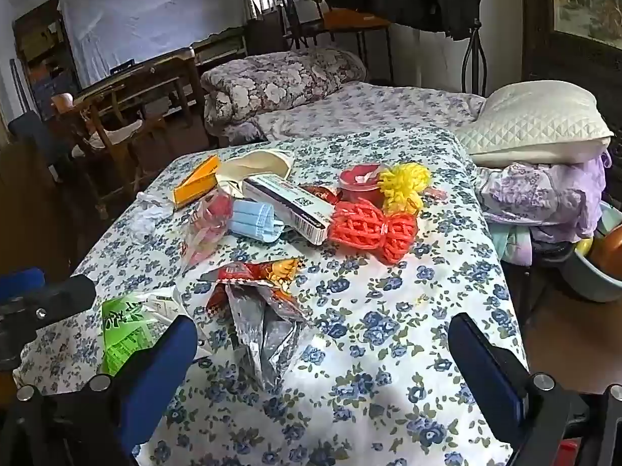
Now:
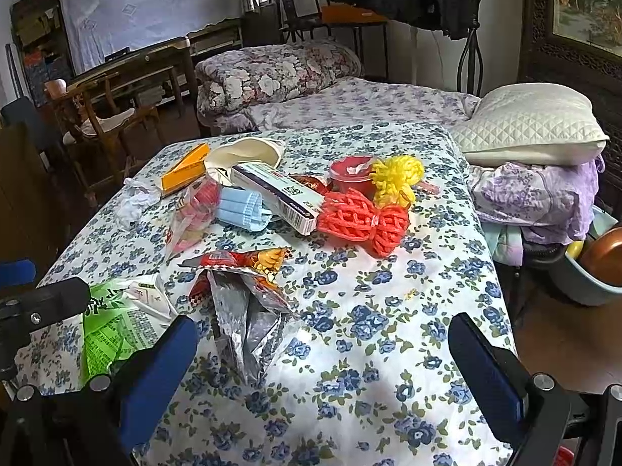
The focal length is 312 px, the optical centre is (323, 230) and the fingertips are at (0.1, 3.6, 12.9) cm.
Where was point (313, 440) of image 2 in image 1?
[329, 442]
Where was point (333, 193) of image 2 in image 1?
[343, 203]
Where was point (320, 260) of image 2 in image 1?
[332, 268]
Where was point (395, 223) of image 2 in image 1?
[404, 230]
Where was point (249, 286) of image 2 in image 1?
[265, 297]
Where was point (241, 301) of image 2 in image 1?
[257, 311]
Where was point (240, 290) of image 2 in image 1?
[256, 301]
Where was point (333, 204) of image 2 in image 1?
[343, 214]
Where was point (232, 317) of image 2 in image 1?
[249, 327]
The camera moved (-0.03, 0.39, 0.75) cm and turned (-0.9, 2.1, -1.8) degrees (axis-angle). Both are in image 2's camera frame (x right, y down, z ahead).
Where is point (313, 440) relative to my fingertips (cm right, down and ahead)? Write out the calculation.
In image 1: (329, 442)
Lens distortion: too large to triangulate
Depth by eye ≈ 14.4 cm
Right of the camera ≈ -0.6 cm
Down from the camera ≈ 11.7 cm
Offset = (right, down, depth) - fingertips = (-0.6, 11.7, 14.4) - (0.1, 3.6, 12.9) = (-0.7, 8.1, 1.5) cm
Would closing now pinch that exact spot? no
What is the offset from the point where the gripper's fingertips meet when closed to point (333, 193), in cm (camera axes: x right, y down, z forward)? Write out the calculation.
In image 1: (343, 203)
Lens distortion: small
Corrected for the turn = (343, 203) rotated by (0.9, -2.1, 1.8) degrees = (332, 199)
Parallax in y = 199 - 193 = 6 px, too small to triangulate
Depth by eye ≈ 24.9 cm
Right of the camera = (x - centre x) · depth / focal length = (333 - 323) · 24.9 / 312 = 0.8 cm
Down from the camera = (y - centre y) · depth / focal length = (193 - 230) · 24.9 / 312 = -3.0 cm
Offset = (right, down, depth) - fingertips = (0.8, -3.0, 24.9) - (0.1, 3.6, 12.9) = (0.7, -6.6, 12.0) cm
Would closing now pinch that exact spot? no
